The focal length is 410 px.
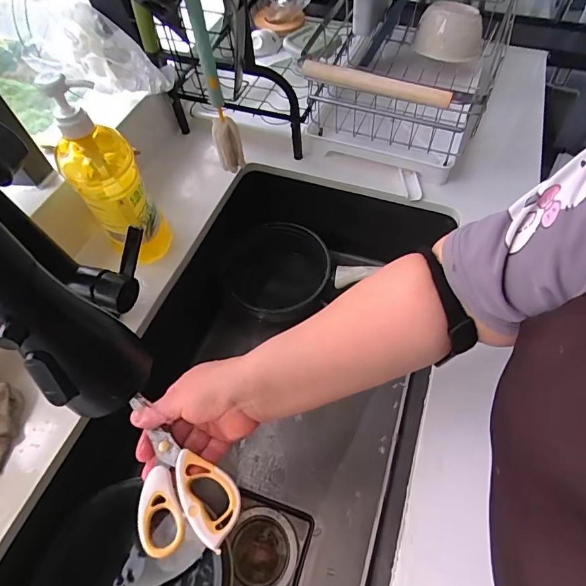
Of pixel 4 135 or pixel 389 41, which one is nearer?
pixel 4 135

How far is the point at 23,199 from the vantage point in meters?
0.534

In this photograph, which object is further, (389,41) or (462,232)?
(389,41)

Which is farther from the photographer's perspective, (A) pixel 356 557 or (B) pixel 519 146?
(B) pixel 519 146

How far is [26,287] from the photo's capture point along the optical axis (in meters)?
0.187

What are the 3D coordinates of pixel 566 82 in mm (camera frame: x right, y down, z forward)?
(685, -526, 947)

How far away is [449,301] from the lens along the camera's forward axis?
12.82 inches

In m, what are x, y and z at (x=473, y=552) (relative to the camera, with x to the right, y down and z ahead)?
(0.169, 0.240, 0.393)

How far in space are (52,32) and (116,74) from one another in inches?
3.27

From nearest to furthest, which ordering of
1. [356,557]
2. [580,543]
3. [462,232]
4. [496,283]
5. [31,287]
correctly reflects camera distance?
1. [31,287]
2. [580,543]
3. [496,283]
4. [462,232]
5. [356,557]

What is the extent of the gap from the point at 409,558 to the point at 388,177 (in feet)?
1.630

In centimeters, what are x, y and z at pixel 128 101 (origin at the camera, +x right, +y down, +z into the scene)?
(-26.9, -31.7, 66.3)

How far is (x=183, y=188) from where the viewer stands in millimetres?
819

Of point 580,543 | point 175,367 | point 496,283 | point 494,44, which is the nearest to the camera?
point 580,543

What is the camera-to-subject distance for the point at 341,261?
32.28 inches

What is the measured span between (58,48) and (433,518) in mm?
712

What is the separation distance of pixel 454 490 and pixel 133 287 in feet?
1.314

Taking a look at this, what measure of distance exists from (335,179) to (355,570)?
1.842 ft

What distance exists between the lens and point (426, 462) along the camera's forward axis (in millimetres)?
427

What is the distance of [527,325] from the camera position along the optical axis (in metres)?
0.280

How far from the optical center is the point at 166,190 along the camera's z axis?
2.700ft

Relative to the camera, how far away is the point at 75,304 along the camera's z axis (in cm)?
21.2

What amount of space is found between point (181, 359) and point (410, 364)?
0.744m
